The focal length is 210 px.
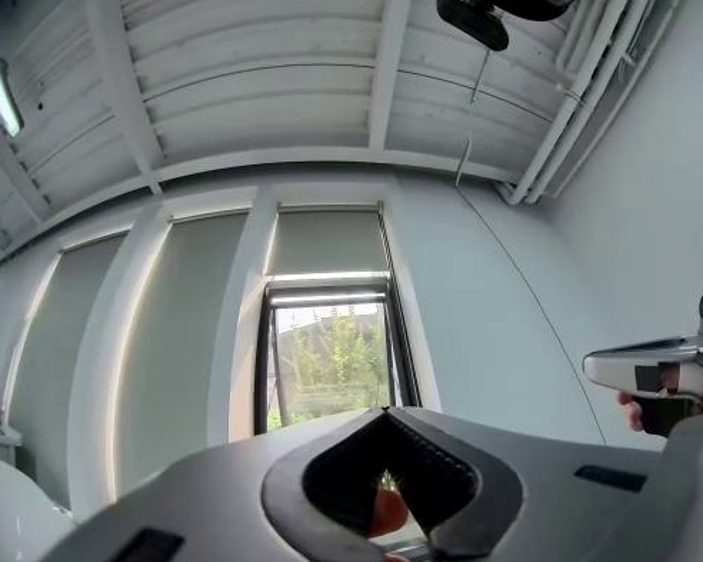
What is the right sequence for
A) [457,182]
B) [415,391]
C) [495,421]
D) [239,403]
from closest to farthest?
[495,421]
[239,403]
[415,391]
[457,182]

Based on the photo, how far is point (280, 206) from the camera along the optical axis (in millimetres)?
1545

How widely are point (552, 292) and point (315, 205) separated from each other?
5.632 feet

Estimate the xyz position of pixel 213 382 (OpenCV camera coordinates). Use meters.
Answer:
(-0.527, 0.362, 0.710)

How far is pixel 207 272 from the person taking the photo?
126.2 centimetres

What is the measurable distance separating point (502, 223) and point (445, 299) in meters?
0.94

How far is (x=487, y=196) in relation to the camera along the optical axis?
5.088 ft

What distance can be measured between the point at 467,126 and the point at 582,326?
1642 mm

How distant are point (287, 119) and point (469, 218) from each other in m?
1.42

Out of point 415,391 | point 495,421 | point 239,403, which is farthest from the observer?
point 415,391

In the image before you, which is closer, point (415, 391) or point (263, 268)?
point (415, 391)

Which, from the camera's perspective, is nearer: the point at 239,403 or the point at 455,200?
the point at 239,403

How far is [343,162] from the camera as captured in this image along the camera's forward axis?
1.63 meters

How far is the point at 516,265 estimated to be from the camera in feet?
3.61

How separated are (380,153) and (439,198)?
519mm

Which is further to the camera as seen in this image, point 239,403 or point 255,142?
point 255,142

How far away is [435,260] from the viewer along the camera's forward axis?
107.0 centimetres

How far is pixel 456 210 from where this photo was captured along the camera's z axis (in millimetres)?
1364

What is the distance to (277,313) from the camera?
4.333 ft

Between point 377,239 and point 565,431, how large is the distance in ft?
4.96

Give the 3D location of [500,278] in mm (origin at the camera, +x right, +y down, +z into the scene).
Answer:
(825, -29, 1026)

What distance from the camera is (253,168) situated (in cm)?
156.7

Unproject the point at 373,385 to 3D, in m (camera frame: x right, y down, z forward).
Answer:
(0.120, 0.632, 1.212)
